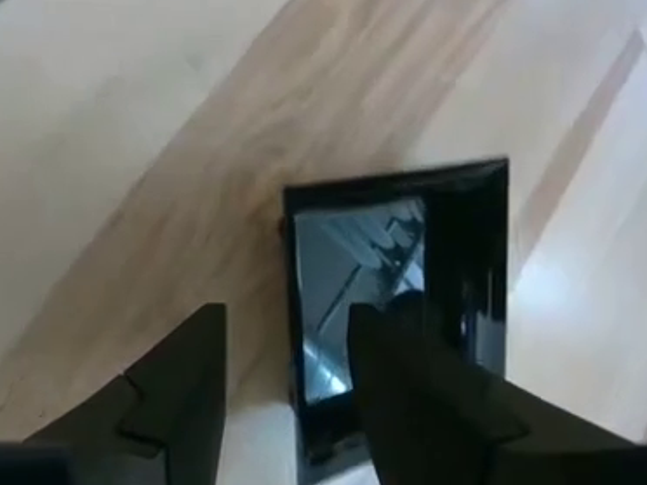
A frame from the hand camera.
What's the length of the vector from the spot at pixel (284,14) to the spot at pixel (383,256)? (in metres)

About 0.057 metres.

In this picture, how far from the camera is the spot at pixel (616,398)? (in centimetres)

About 22.0 centimetres.

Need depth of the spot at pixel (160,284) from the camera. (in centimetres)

About 10.9 centimetres.

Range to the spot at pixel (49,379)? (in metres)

About 0.099 metres.

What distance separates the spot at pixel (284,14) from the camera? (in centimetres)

About 11.5 centimetres.

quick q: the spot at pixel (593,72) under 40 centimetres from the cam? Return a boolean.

True

